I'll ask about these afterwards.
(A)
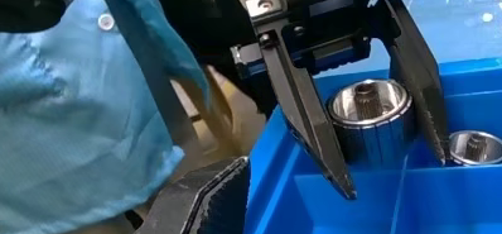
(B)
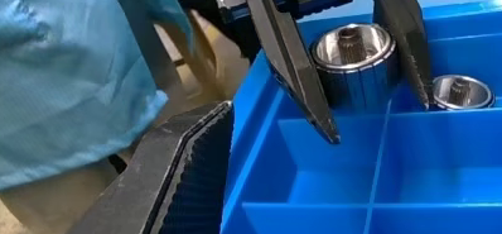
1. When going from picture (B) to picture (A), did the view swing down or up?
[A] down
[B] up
B
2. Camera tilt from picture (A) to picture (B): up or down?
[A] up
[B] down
B
